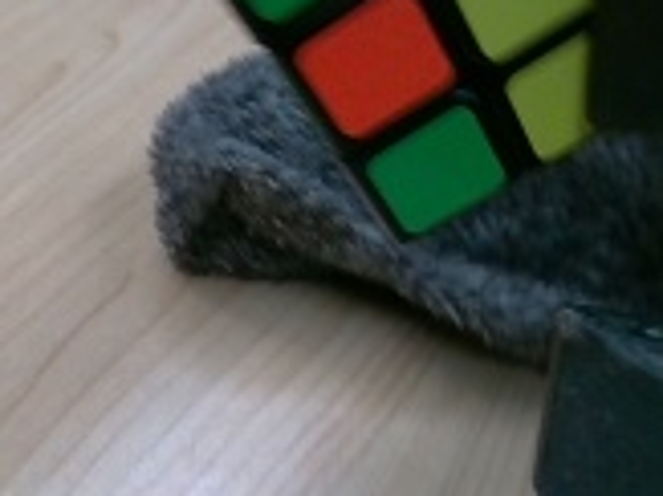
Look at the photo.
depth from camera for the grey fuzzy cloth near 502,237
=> 24.0 centimetres
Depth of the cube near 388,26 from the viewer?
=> 10.5 centimetres
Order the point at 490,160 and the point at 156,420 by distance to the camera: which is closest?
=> the point at 490,160
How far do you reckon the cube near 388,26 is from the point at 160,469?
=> 12.6 centimetres
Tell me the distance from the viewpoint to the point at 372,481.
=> 20.2 centimetres
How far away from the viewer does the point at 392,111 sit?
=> 11.2 centimetres
